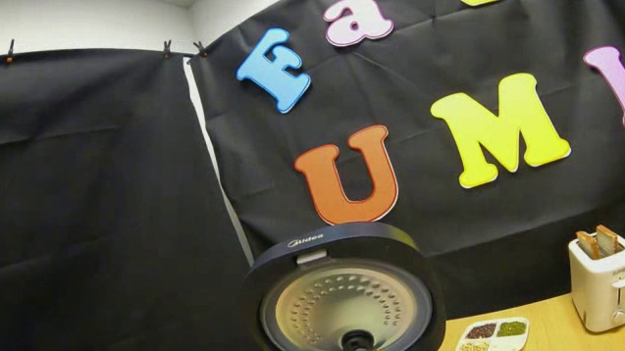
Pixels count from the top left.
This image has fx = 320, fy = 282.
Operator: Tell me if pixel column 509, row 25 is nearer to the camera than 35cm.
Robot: No.
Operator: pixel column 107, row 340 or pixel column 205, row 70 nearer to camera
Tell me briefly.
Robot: pixel column 107, row 340
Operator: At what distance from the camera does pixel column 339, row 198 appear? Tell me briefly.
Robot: Roughly 92.9cm from the viewpoint.
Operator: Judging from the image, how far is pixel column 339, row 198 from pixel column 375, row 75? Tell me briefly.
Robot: roughly 44.7cm
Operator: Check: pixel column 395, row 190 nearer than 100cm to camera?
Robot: Yes.
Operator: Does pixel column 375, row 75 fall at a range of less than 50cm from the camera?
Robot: No.
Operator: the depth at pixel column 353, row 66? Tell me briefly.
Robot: 93.9cm.
